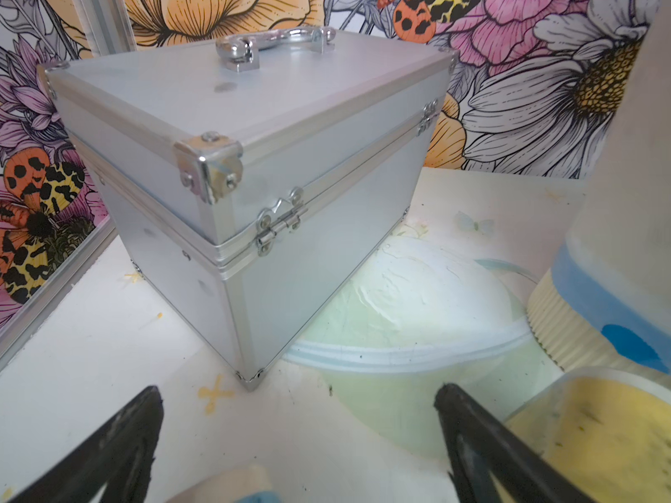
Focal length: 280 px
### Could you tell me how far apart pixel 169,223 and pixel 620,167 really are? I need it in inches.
9.8 in

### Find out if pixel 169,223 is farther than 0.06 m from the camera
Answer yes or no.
yes

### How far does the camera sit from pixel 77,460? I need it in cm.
5.7 cm

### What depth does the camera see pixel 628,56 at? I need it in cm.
36.4 cm

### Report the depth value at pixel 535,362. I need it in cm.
23.9 cm

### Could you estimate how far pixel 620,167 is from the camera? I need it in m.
0.182 m

